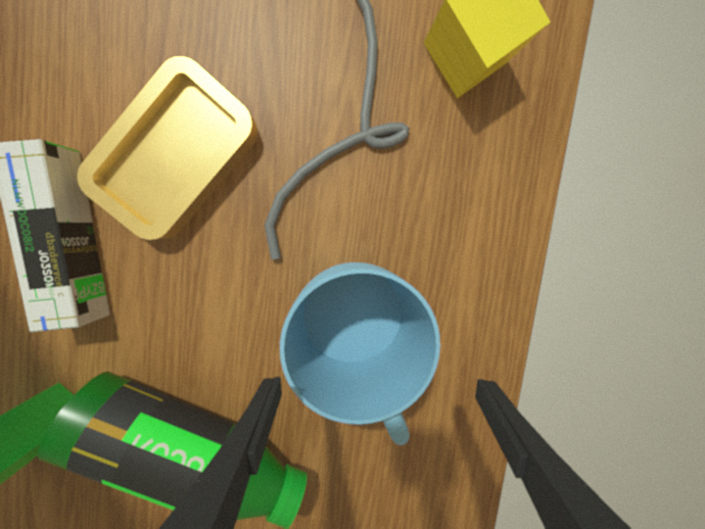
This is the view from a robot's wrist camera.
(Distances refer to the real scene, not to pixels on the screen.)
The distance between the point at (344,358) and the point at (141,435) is 12 cm.
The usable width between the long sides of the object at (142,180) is 4 cm.
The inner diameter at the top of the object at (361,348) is 7 cm.
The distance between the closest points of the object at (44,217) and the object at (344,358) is 12 cm.
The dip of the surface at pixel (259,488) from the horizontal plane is 42 degrees.
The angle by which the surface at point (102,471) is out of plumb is 79 degrees.
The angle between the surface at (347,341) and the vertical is 90 degrees.
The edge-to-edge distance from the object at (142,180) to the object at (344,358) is 8 cm.
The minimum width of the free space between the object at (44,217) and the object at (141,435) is 3 cm.
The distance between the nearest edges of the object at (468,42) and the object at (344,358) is 12 cm.
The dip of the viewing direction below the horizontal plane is 82 degrees.
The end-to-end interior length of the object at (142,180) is 8 cm.
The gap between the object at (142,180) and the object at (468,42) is 11 cm.
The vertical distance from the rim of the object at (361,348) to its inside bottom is 6 cm.
